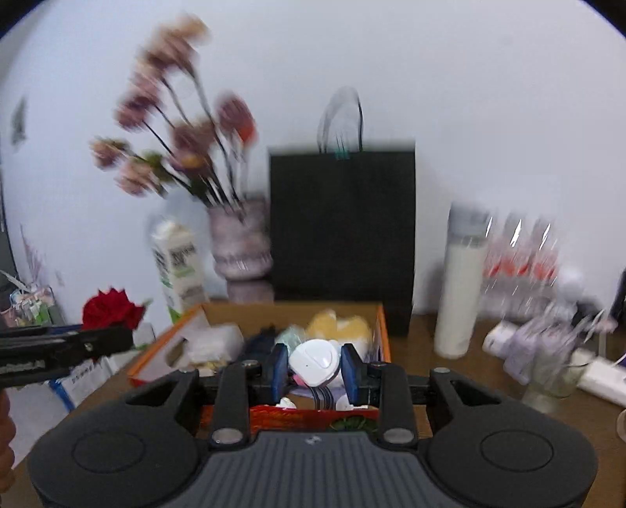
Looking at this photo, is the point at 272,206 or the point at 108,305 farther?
the point at 272,206

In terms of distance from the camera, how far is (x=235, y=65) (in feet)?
1.603

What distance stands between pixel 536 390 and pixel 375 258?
31.4 cm

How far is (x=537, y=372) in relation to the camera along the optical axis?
0.266m

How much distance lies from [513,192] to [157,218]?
858mm

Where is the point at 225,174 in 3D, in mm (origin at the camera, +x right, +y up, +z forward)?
(-160, 191, 476)

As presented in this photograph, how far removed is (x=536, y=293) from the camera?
0.437 metres

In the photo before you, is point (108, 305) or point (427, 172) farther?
point (427, 172)

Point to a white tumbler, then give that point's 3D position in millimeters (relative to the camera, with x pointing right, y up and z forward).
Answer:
(462, 289), at (210, -10, 379)

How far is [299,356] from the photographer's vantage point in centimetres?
13.4

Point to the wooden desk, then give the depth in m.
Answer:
[420,345], 0.464 m

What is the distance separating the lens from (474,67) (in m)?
0.364

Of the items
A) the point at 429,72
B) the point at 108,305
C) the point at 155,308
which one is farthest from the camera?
the point at 155,308

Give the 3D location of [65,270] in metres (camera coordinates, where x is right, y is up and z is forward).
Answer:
(-1.196, 0.057, 1.014)

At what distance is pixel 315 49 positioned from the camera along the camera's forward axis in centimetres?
43.7

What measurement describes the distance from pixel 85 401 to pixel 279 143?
1.969ft

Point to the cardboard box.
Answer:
(375, 324)

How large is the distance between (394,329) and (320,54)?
21.43 inches

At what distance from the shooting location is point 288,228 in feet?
1.603

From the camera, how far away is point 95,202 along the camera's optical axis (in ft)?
2.560
